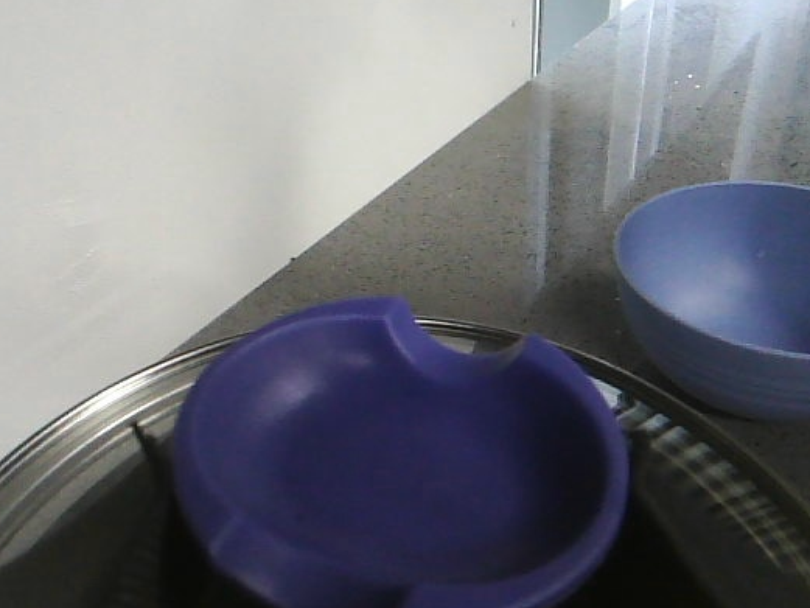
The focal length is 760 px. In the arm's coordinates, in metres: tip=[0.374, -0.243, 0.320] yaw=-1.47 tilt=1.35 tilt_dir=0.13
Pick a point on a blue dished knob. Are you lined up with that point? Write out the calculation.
Blue dished knob: at (400, 476)
Where the gripper would land if it went straight down: (396, 476)
Gap right in the image ≈ 0.001 m
Gap up in the image ≈ -0.008 m
Image right, in the arm's axes = (cos(yaw), sin(yaw)) = (cos(-1.47), sin(-1.47)) = (0.101, -0.995)
Image up, in the arm's axes = (-sin(yaw), cos(yaw)) = (0.995, 0.101)
Move = gap right * image right + gap up * image up = 0.001 * (0.101, -0.995) + (-0.008) * (0.995, 0.101) = (-0.008, -0.002) m
New position = tip + move = (0.374, -0.243) + (-0.008, -0.002) = (0.366, -0.245) m
Length of the move = sqrt((-0.008)^2 + (-0.002)^2) = 0.008 m
Lined up (within 0.02 m)? 0.008 < 0.02, so yes
